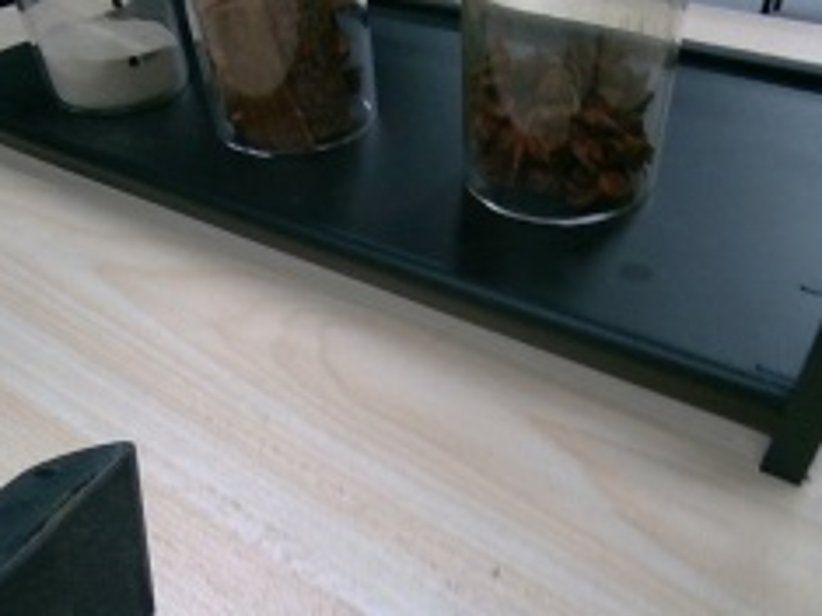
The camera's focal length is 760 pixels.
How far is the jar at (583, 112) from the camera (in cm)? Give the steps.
Real size ≈ 6.0 cm
Opposite edges: (466, 112), (666, 112)
Size in pixels = 666 - 466 = 200 px
Distance = focal length × real size / size in pixels = 760 × 6.0 / 200 = 22.8 cm
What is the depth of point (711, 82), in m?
0.311
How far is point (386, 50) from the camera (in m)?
0.350
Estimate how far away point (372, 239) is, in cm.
24.1
